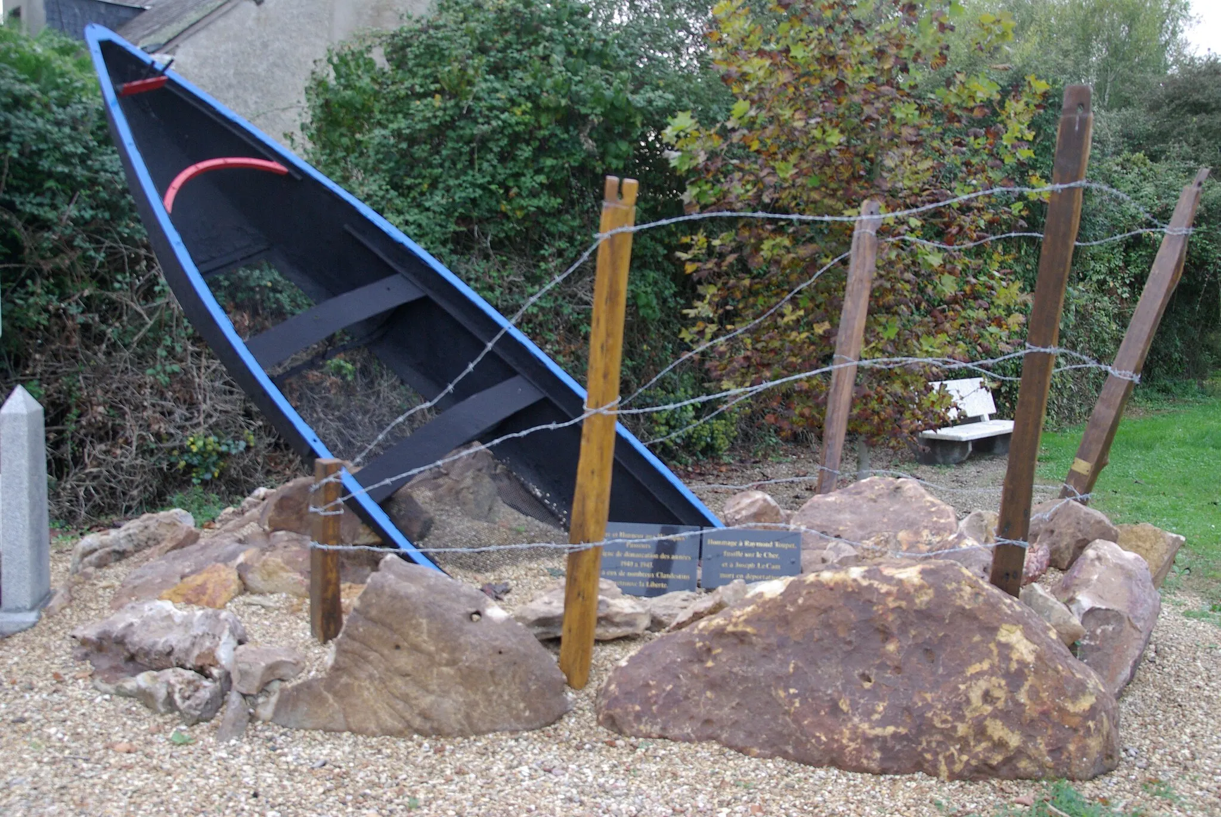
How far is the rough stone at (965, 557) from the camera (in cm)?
373.2
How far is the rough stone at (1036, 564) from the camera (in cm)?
396.9
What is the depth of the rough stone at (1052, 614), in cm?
322.5
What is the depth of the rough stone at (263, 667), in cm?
296.5
